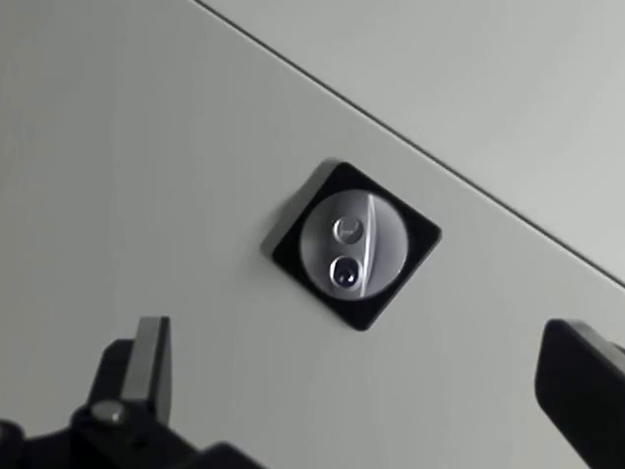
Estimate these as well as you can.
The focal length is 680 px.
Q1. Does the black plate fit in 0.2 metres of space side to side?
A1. Yes

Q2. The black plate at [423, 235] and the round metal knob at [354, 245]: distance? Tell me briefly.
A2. Estimated: 0.047 metres.

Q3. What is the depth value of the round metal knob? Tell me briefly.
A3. Approximately 0.474 metres.

